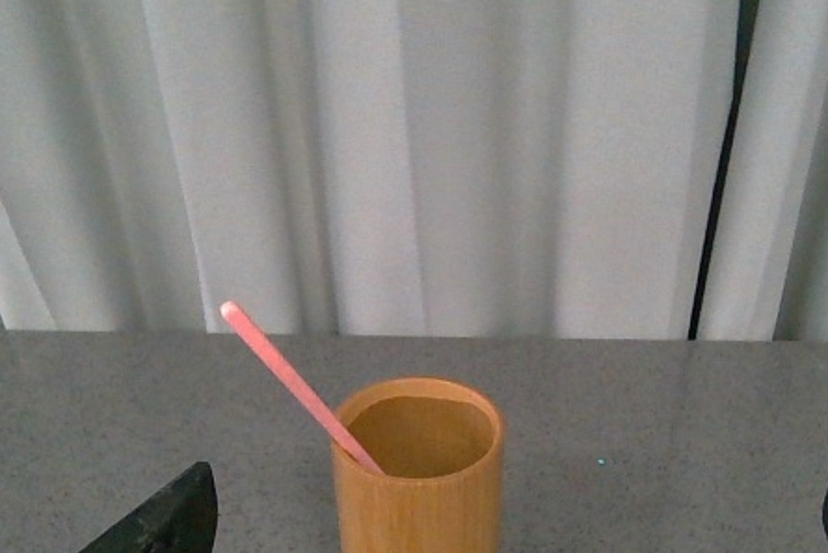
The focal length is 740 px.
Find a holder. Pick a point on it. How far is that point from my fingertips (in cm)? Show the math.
Where the fingertips would meet: pixel (504, 485), depth ≈ 10.0 cm
Holder: pixel (417, 529), depth ≈ 32.1 cm
Ahead = object depth − fingertip depth = 32.1 − 10.0 = 22.1 cm
Right of the fingertips ≈ -2.0 cm
Down from the fingertips ≈ 6.9 cm
Straight-line distance = √(ahead² + right² + down²) = √(22.1² + (-2.0)² + 6.9²) = 23.2 cm
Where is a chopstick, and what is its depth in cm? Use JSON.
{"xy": [296, 382], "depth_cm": 30.1}
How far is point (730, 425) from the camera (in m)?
0.546
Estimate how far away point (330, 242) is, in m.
0.644
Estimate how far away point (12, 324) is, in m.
0.680
